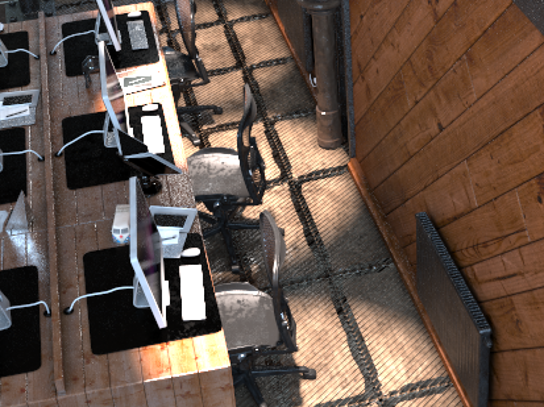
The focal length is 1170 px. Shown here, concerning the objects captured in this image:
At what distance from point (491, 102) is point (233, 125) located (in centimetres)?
397

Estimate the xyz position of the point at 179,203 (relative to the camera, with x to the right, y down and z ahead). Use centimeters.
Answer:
(-55, 0, 705)

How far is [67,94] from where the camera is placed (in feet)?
26.7

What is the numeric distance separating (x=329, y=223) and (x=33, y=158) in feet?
6.66

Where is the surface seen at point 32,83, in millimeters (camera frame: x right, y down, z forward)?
(-1717, -857, 8304)

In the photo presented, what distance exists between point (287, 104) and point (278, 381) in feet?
9.71

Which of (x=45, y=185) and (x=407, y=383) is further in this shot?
(x=45, y=185)

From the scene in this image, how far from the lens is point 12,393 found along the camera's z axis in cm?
591

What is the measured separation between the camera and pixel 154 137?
7595 mm

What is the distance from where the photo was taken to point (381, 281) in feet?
24.6

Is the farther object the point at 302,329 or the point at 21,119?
the point at 21,119

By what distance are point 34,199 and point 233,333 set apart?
159cm

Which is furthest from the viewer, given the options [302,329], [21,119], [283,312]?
[21,119]

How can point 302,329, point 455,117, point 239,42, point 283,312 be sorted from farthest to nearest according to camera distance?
point 239,42
point 302,329
point 283,312
point 455,117

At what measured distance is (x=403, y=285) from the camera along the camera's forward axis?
7.44m

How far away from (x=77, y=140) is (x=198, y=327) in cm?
204

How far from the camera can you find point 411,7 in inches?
245

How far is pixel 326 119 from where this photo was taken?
27.9 feet

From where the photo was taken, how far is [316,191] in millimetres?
8283

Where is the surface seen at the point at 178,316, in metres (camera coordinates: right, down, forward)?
(-0.49, 0.59, 6.25)

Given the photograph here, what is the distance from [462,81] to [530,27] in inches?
39.4

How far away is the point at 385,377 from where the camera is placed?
6.83 m

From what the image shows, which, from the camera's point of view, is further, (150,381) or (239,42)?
(239,42)
